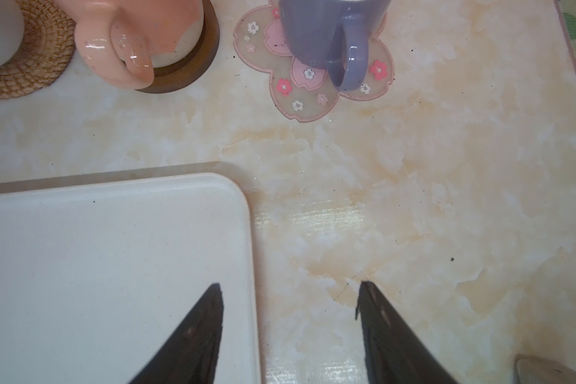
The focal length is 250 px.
**Question:** Where does the woven coaster @ column 39, row 60 sit laterally compared with the fingertips?
[A] right by 22.5 centimeters
[B] left by 22.5 centimeters
**Answer:** [B] left by 22.5 centimeters

**Question:** For alignment with the lavender cup, what lateral step should the arm take?
[A] left by 2.5 centimeters
[B] right by 2.5 centimeters
**Answer:** [B] right by 2.5 centimeters

**Question:** Distance of the dark brown coaster @ column 176, row 76 from the gripper fingertips?
[A] 13.9 centimeters
[B] 9.8 centimeters
[C] 6.9 centimeters
[D] 19.7 centimeters
**Answer:** [D] 19.7 centimeters

**Question:** how much further forward from the fingertips to the woven coaster @ column 39, row 60
[A] 5.5 centimeters
[B] 17.2 centimeters
[C] 3.1 centimeters
[D] 9.7 centimeters
**Answer:** [B] 17.2 centimeters

**Question:** In this image, how far are the gripper's fingertips from the pink flower coaster @ column 305, row 94?
[A] 17.3 centimeters
[B] 75.1 centimeters
[C] 36.0 centimeters
[D] 156.5 centimeters
**Answer:** [A] 17.3 centimeters

**Question:** How far in front of the tool tip does the lavender cup sit along the approach axis, ignoring sideways offset?
[A] 3.3 centimeters
[B] 12.5 centimeters
[C] 6.4 centimeters
[D] 1.7 centimeters
**Answer:** [B] 12.5 centimeters

